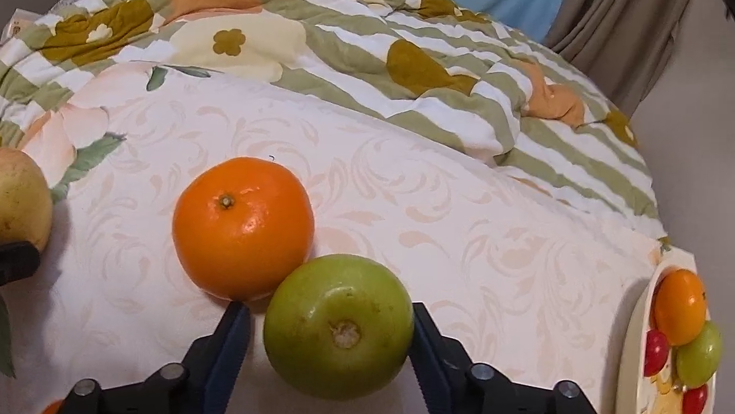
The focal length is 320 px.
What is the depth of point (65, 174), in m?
0.158
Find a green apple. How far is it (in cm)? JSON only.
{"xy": [339, 318], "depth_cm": 9.2}
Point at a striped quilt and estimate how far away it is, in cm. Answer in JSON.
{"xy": [365, 39], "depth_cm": 52.0}
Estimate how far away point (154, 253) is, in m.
0.141
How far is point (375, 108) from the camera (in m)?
0.470
